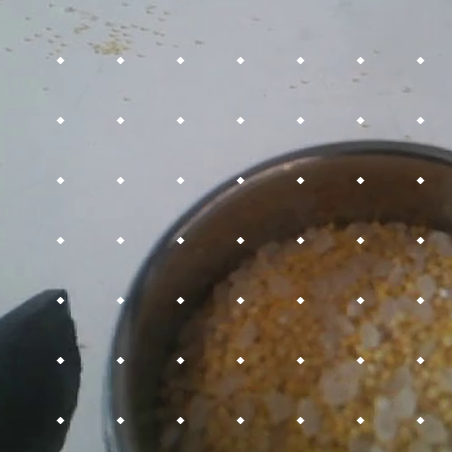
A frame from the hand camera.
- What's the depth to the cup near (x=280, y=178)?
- 93 mm
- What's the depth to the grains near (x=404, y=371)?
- 82 mm
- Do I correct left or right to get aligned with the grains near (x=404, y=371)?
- right
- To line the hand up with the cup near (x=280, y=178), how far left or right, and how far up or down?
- 5 mm left; 38 mm up
